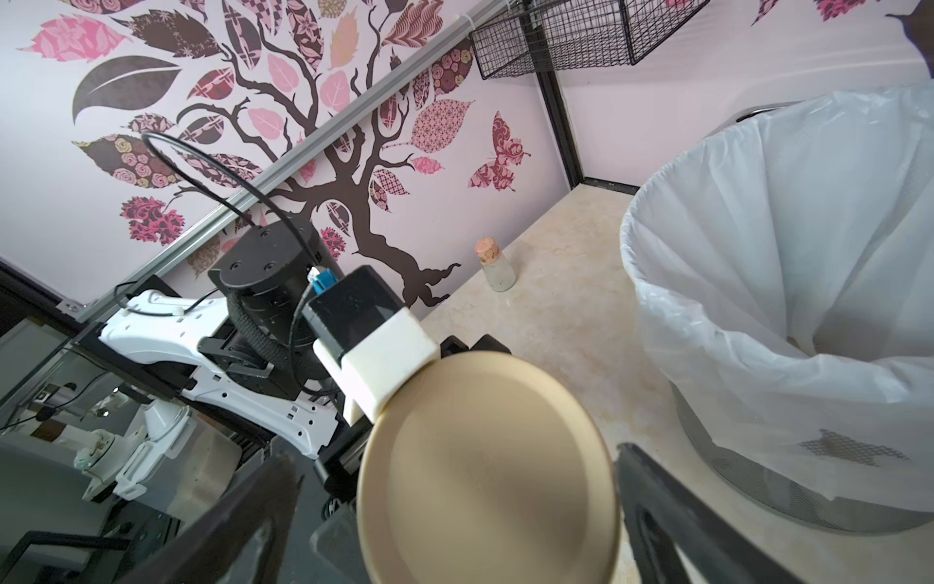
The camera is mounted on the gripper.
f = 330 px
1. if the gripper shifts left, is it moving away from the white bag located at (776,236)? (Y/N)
Y
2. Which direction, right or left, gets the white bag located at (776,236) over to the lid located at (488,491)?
Left
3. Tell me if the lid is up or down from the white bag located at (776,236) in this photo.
Down
